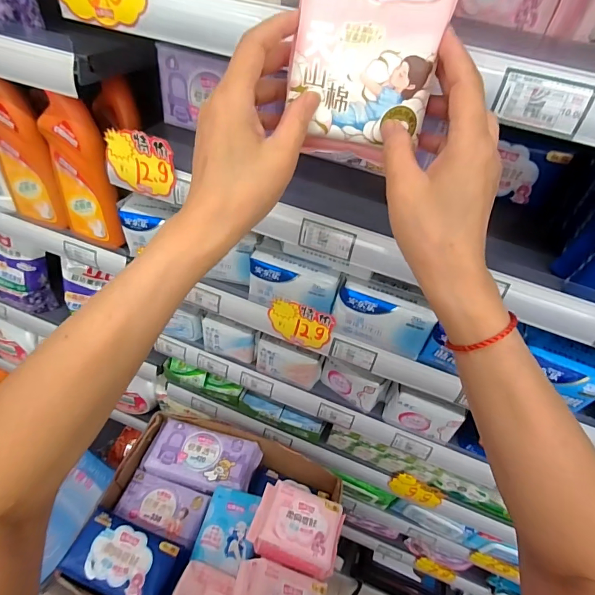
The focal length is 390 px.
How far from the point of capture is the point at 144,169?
48.7cm

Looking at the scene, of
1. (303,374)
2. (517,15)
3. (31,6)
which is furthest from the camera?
(303,374)

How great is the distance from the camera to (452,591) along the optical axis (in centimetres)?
118.1

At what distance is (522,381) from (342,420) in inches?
18.85

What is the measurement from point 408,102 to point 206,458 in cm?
64.2

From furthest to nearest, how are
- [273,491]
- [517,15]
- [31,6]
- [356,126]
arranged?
[273,491]
[31,6]
[517,15]
[356,126]

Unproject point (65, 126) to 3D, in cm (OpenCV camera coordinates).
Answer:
(-30.4, -22.3, 51.6)

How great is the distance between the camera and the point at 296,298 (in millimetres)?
533

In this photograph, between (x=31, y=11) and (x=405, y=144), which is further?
(x=31, y=11)

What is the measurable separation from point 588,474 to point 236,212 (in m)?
0.270

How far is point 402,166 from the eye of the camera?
23.7 centimetres

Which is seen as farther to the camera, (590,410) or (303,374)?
(303,374)

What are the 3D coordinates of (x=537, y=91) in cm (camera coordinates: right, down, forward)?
(17.7, -15.1, 28.9)

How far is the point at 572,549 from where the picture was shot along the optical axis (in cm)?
23.2

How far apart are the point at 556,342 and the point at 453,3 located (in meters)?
0.393

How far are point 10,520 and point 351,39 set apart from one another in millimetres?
350

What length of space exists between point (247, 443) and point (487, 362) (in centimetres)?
58.1

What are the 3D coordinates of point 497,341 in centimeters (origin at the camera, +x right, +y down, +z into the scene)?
(11.8, 2.6, 22.7)

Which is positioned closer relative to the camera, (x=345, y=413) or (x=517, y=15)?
(x=517, y=15)

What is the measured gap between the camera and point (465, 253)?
0.732ft

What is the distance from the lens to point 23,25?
47.3 centimetres

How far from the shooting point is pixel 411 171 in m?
0.234

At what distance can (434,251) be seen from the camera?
226mm
